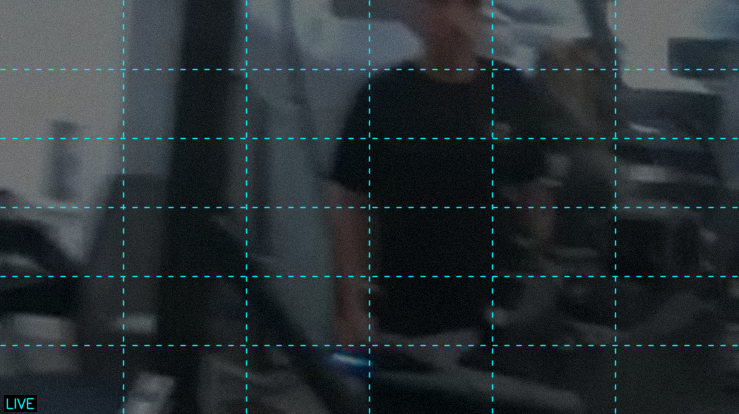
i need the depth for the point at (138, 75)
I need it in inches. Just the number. 161.1
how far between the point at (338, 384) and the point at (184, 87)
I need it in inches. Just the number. 10.0
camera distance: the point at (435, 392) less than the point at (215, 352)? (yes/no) no
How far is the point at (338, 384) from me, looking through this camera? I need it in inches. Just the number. 29.0
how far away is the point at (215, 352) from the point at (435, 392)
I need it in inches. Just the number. 17.0
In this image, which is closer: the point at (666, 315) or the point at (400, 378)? point at (666, 315)
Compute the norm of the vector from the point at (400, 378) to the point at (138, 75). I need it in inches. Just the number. 125.7
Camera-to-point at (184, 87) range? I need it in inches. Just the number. 29.3
